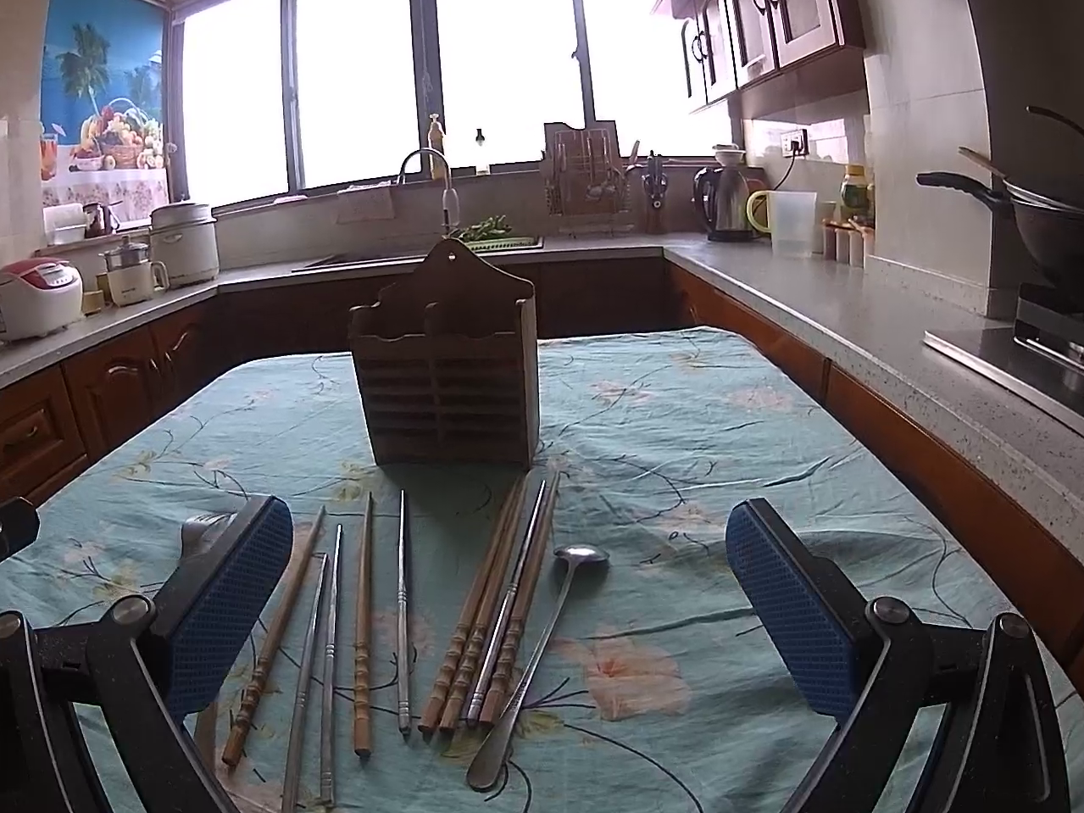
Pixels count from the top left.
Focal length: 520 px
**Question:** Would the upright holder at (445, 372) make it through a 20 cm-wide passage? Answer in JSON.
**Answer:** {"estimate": true}

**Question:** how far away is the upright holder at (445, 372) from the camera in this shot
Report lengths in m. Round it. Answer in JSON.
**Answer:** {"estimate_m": 0.39}

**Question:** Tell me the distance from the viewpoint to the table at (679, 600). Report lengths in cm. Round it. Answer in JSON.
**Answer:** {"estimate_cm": 24}

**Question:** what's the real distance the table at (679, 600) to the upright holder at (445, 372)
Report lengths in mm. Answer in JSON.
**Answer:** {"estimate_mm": 231}

